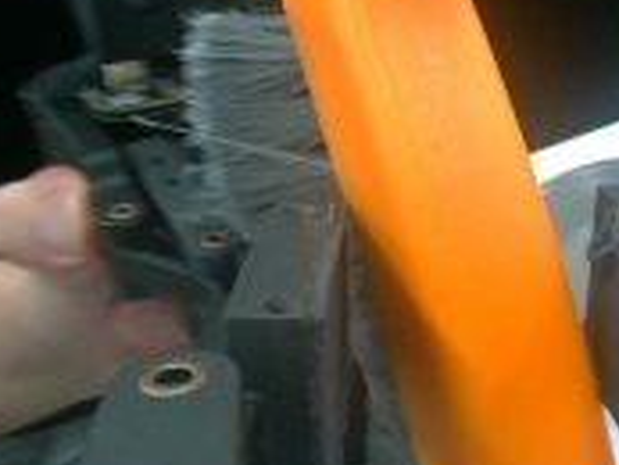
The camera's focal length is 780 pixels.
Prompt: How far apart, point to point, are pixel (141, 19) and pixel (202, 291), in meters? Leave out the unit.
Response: 0.071

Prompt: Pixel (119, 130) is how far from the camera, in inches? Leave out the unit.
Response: 7.7

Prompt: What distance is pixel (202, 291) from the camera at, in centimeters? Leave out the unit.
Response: 15.9

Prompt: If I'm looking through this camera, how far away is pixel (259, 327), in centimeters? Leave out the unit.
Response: 7.1

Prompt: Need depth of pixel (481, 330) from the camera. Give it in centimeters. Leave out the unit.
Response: 8.3

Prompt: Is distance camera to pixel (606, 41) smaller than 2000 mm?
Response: yes

